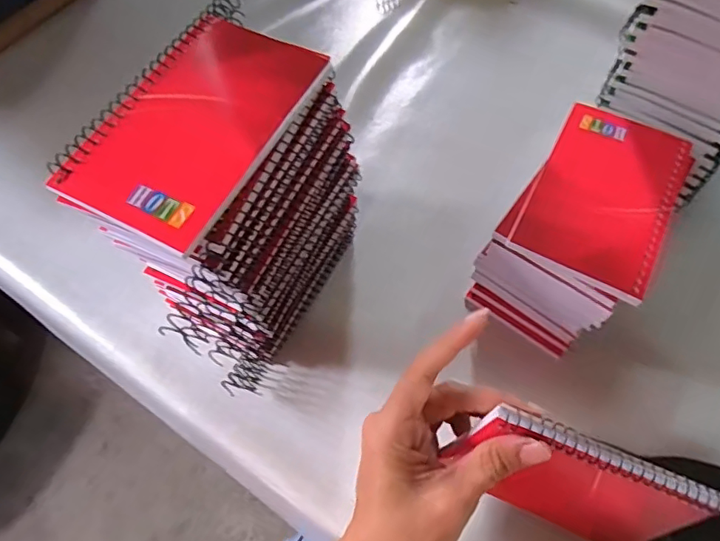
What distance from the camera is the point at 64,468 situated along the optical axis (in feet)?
3.659

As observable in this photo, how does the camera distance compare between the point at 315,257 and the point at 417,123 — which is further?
the point at 417,123

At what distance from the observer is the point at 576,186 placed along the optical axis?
1.107ft

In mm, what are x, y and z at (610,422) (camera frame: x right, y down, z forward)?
(170, 103, 366)

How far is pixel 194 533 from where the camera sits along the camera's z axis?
104.1 centimetres

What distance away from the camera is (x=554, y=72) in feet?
1.614

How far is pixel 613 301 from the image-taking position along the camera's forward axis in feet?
1.033

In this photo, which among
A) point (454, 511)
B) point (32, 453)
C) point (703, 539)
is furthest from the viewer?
point (32, 453)

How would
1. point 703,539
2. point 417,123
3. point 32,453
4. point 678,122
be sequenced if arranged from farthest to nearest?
point 32,453 > point 417,123 > point 678,122 > point 703,539

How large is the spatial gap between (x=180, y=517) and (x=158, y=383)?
31.80 inches

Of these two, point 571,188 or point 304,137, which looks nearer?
point 304,137

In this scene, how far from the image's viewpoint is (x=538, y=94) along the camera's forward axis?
1.594 feet

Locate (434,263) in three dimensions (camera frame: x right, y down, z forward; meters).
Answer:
(0.060, -0.006, 0.431)

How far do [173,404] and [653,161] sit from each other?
0.362m

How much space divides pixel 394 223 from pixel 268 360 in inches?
6.06

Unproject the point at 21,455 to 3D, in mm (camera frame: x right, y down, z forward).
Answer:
(-702, 383, 1120)

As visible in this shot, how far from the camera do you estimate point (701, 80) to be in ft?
1.146

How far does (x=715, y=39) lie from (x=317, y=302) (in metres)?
0.310

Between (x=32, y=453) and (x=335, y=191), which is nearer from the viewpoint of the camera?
(x=335, y=191)

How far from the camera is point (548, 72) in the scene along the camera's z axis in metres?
0.495

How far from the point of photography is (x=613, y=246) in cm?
31.9

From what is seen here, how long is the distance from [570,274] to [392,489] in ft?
0.527
